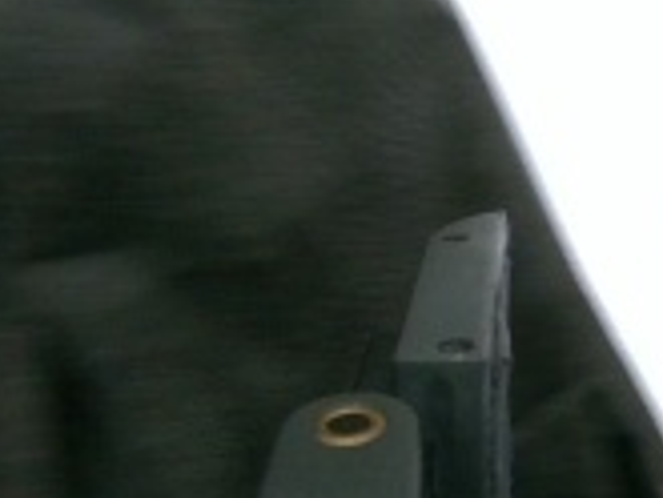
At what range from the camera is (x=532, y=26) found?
242 millimetres

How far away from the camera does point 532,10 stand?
0.244 meters

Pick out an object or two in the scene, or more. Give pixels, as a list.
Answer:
- dark cloth (86, 202)

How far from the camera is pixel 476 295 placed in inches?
3.42

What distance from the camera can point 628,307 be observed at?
219mm

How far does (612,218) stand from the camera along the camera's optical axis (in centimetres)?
22.5

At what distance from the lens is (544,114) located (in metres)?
0.234

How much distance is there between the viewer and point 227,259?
0.597 feet

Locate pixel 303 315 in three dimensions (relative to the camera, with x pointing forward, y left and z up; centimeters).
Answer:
(18.1, 0.5, -1.3)

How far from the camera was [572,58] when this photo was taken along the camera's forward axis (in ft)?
0.786

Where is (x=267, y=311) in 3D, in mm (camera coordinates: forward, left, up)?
(181, 12, -12)
